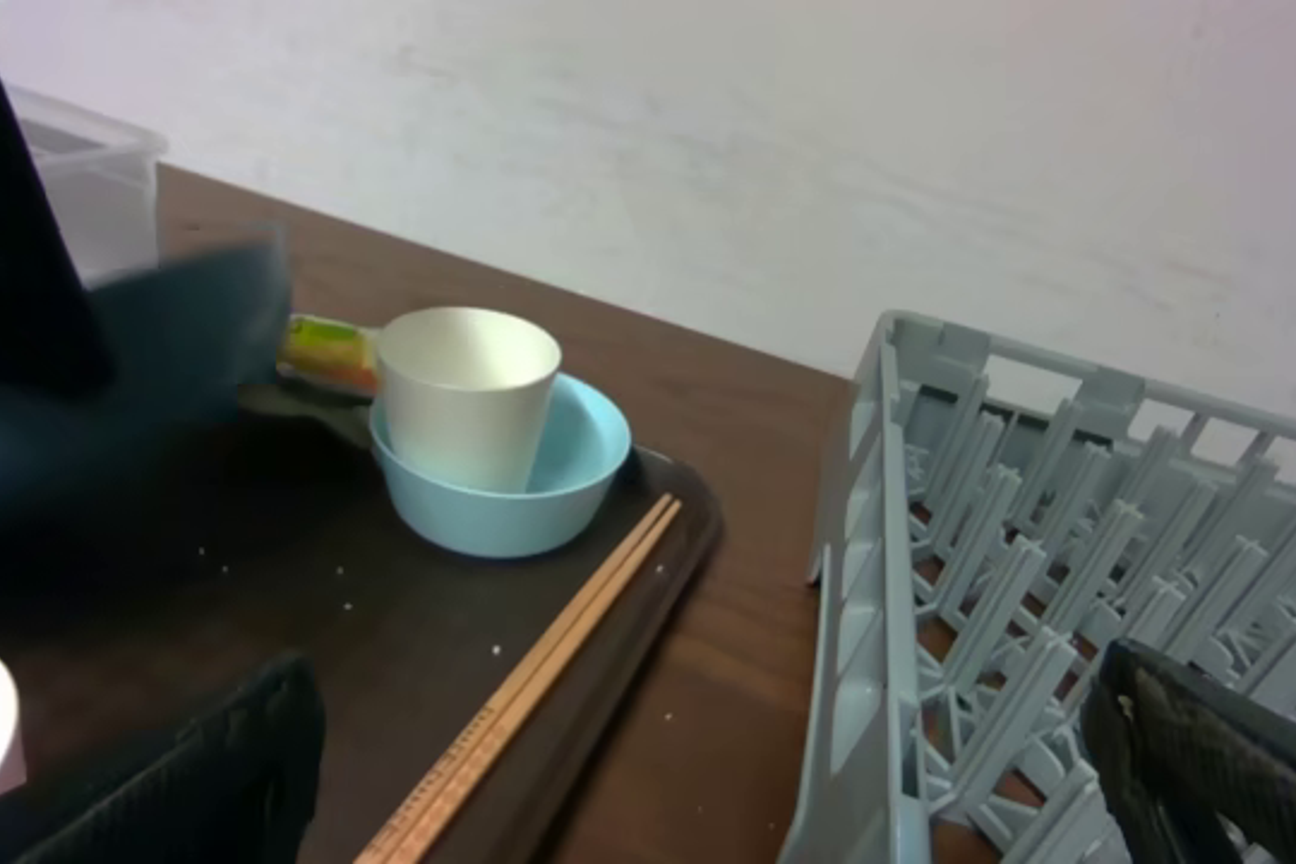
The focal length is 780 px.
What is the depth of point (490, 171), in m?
0.63
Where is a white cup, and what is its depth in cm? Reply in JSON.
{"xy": [466, 358], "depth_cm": 34.8}
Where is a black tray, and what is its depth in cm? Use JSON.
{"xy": [231, 555], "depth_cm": 31.8}
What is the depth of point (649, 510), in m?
0.41
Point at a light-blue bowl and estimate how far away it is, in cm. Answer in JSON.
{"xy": [476, 524], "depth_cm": 32.9}
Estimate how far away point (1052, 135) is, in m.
0.51
